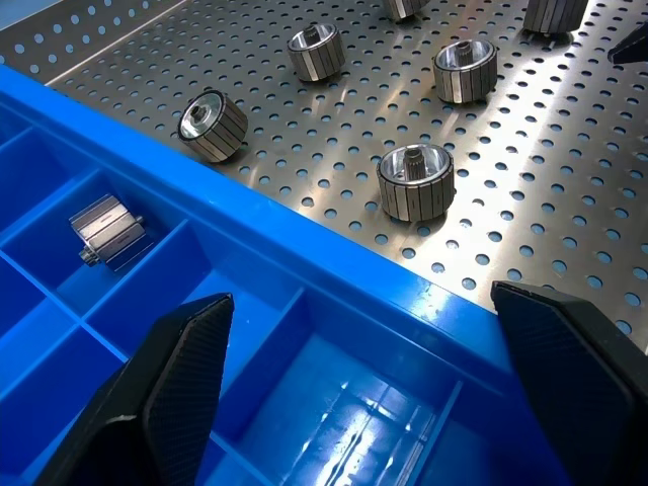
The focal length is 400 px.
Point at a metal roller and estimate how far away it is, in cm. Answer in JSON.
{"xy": [415, 172], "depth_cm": 19.9}
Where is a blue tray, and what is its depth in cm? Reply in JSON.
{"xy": [368, 377], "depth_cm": 16.4}
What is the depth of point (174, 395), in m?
0.068
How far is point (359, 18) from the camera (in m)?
0.333
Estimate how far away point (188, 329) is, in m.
0.076
